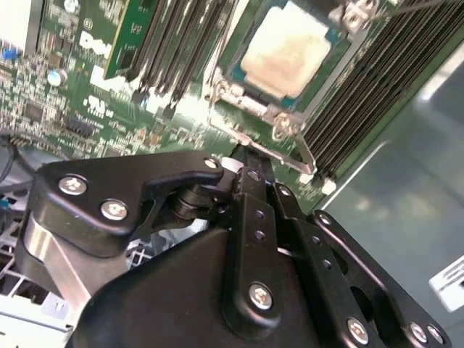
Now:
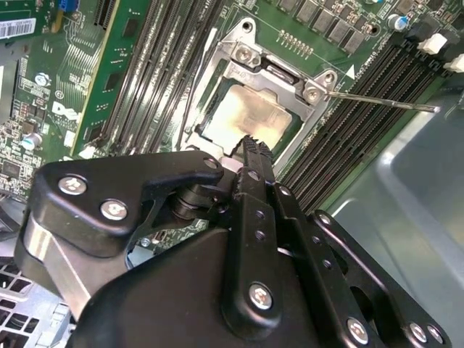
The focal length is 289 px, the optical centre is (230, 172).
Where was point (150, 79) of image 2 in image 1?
[185, 2]
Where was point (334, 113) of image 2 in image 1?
[373, 44]
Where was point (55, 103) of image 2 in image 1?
[83, 33]
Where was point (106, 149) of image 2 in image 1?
[134, 85]
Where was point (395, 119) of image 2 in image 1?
[437, 49]
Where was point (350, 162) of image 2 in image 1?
[386, 101]
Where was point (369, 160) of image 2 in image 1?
[406, 99]
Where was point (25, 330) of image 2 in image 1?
hidden
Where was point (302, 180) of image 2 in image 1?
[336, 121]
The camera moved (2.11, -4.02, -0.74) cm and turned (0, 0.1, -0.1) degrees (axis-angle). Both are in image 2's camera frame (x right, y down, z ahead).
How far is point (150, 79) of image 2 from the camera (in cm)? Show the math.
In image 1: (185, 2)
Lens distortion: small
Without the rotation = (185, 2) rotated by (0, -0.1, 0.1) degrees = (185, 2)
Shift in y = 2 − 79 = -77 px
Pixels from centre = 2 − 172 = -170 px
Depth = (focal length × move down − pixels from centre × move ahead) / shift = (289 × (-4.02) − (-170) × (-0.74)) / (-77) = (-1161.78 − 125.8) / (-77) = -1287.58 / (-77) = 16.7 cm
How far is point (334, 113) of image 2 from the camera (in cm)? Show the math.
In image 1: (373, 44)
Lens distortion: small
Without the rotation = (373, 44) rotated by (0, -0.1, 0.1) degrees = (373, 44)
Shift in y = 44 − 113 = -69 px
Pixels from centre = 44 − 172 = -128 px
Depth = (focal length × move down − pixels from centre × move ahead) / shift = (289 × (-4.02) − (-128) × (-0.74)) / (-69) = (-1161.78 − 94.72) / (-69) = -1256.5 / (-69) = 18.2 cm
